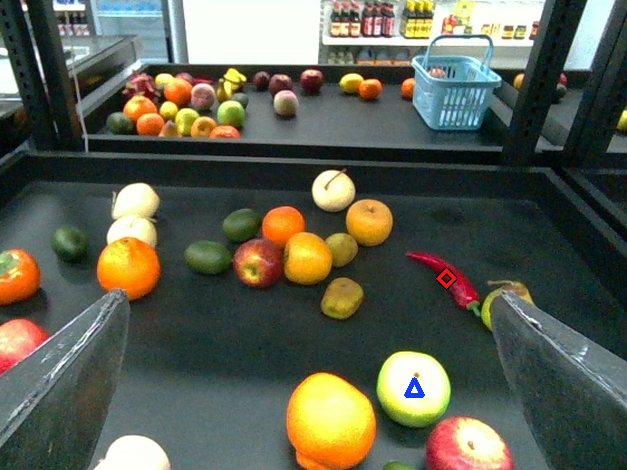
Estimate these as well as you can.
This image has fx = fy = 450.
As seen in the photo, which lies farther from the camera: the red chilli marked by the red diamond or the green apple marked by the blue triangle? the red chilli
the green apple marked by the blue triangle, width roughly 3.3 inches
